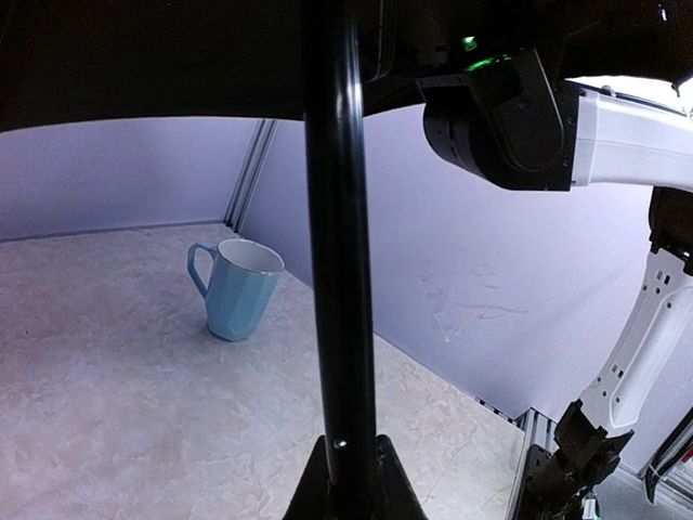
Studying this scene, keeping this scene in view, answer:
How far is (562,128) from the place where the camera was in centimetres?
15.9

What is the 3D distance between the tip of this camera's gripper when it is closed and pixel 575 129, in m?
0.176

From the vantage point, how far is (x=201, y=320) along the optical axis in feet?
1.558

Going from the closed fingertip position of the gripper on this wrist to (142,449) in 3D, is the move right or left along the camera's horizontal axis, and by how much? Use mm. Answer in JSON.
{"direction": "left", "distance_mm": 179}

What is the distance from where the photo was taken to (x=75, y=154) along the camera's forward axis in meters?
0.469

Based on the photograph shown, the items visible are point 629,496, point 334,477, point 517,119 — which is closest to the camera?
point 334,477

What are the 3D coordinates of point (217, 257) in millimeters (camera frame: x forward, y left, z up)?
(424, 150, 4)

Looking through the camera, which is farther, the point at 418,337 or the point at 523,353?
the point at 418,337

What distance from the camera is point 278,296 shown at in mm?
615

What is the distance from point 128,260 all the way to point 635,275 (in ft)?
2.591

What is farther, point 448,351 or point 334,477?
point 448,351

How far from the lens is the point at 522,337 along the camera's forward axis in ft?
1.941

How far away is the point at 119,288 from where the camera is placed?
0.449 meters

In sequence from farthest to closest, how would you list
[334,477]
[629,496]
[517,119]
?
[629,496] > [517,119] > [334,477]

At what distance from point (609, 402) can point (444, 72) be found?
353mm

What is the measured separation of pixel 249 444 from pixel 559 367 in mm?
510

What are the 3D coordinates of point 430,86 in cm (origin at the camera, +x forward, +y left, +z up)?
(17.8, -4.2, 8.9)

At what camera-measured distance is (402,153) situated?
0.661m

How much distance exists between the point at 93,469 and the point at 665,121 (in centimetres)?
48.8

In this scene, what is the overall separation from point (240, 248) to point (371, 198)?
31.1cm

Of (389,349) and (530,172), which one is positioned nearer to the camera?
(530,172)

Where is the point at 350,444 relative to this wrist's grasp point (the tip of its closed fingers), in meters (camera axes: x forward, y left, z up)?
(-0.038, 0.001, 0.021)

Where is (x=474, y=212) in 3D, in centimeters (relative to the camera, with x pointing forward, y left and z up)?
(61.1, -21.2, 8.0)

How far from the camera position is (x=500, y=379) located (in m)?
0.616

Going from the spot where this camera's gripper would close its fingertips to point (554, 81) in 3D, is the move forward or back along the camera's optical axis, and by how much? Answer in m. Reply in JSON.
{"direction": "forward", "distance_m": 0.048}

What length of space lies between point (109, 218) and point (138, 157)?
118 millimetres

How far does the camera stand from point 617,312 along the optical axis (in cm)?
50.8
